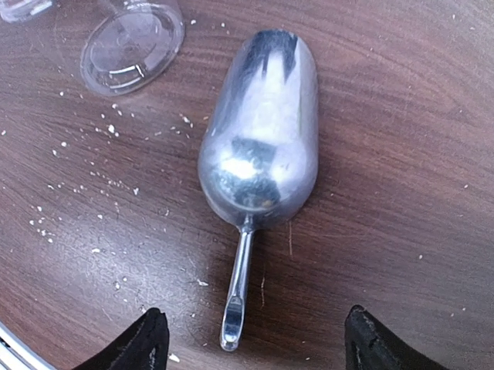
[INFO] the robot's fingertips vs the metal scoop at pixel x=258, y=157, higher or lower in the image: lower
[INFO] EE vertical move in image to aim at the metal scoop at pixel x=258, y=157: up
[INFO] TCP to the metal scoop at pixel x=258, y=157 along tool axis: 4.1 cm
